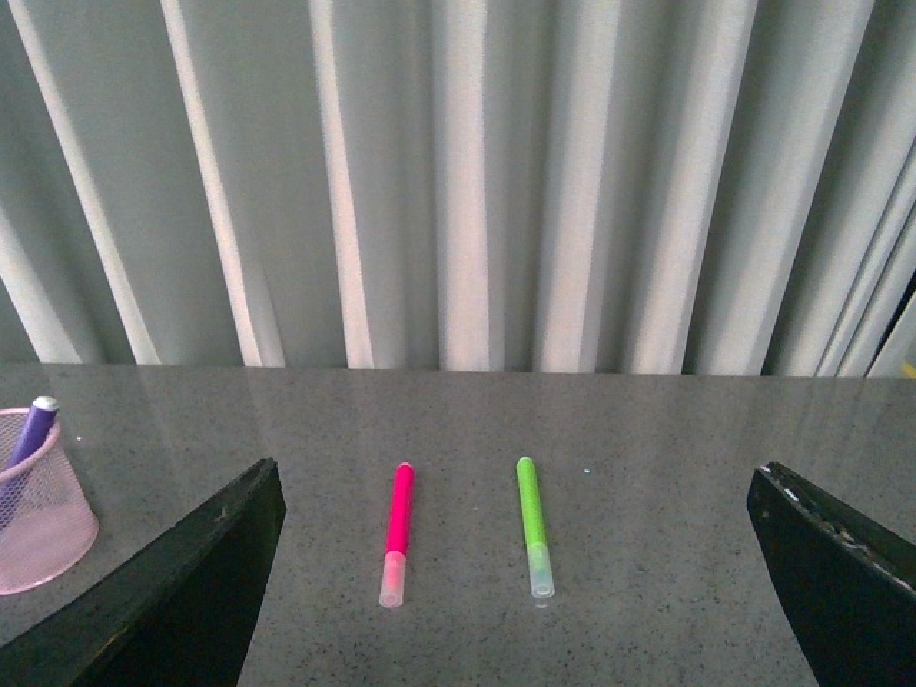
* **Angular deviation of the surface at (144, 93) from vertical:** 6°
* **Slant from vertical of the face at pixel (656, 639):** 90°
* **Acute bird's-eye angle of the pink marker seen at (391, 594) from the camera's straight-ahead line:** 0°
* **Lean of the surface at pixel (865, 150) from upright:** 0°
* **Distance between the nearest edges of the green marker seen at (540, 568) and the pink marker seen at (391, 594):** 8.8 centimetres
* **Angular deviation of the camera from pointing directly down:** 63°
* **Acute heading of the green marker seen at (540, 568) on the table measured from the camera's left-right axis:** 90°
